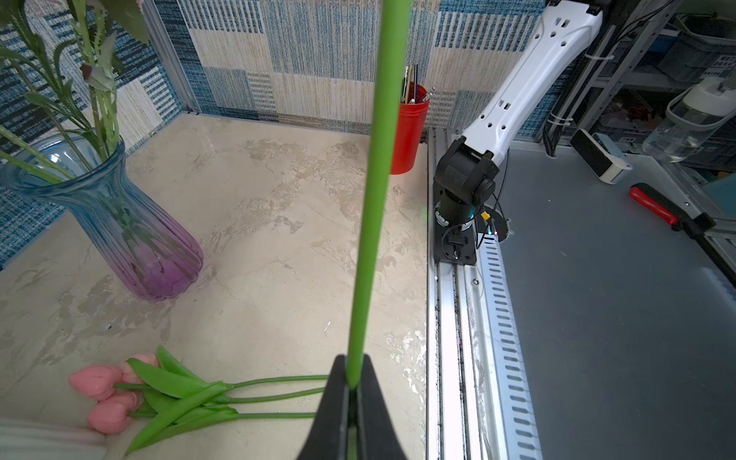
**Question:** What two moves in the plane at right angles to the fingers would put the TCP in line with the stem seen at (241, 401)? In cm, please.
**Answer:** Shift it 14.1 cm left and 23.9 cm down.

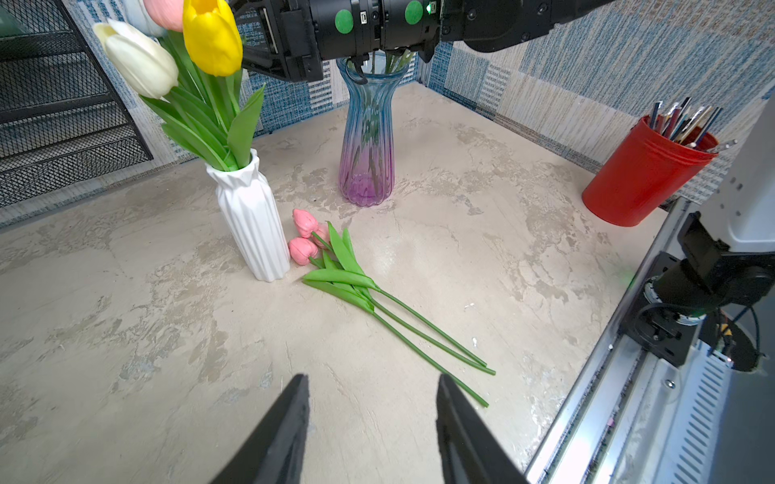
**Question:** What two moves in the plane at right angles to the fingers would put the TCP in line with the bloom seen at (141, 59)? In cm, please.
**Answer:** Shift it 14.5 cm left and 10.3 cm up.

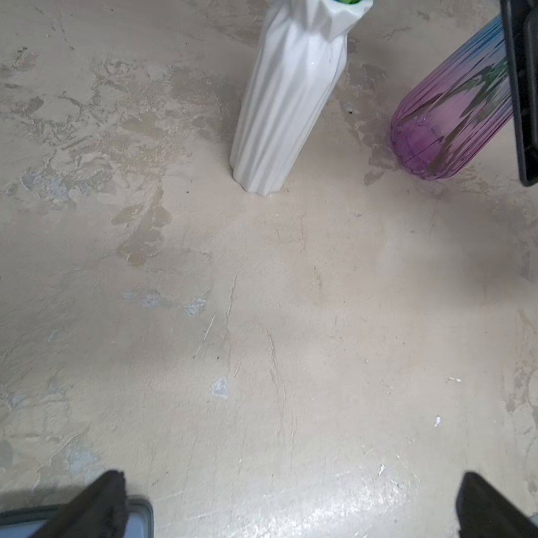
**Question:** What two moves in the plane at right angles to the fingers would put the TCP in line with the white vase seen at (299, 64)? In cm, please.
**Answer:** Shift it 0.3 cm right and 11.3 cm up.

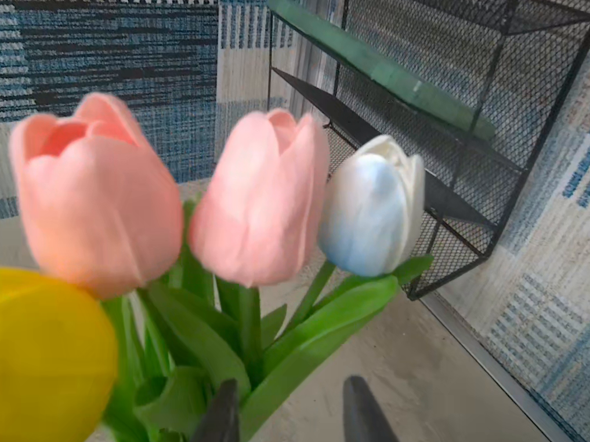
**Question:** What two moves in the plane at right angles to the fingers would put the TCP in line with the pink tulip seen at (100, 207)? In cm, please.
**Answer:** Shift it 3.9 cm left and 4.9 cm up.

